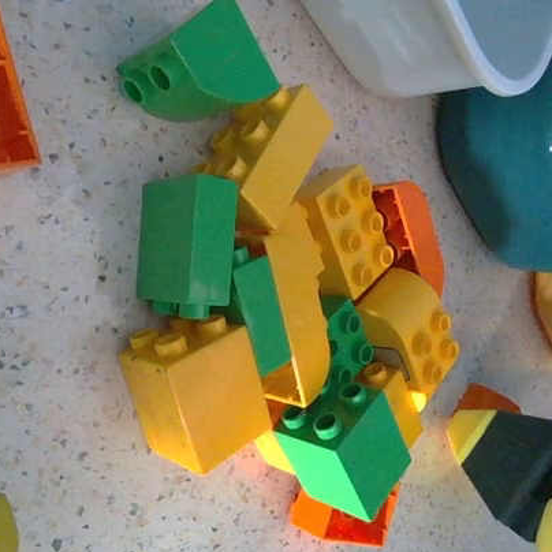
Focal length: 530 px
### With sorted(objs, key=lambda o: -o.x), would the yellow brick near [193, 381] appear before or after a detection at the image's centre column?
after

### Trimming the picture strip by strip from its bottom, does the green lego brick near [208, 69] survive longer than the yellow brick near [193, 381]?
yes

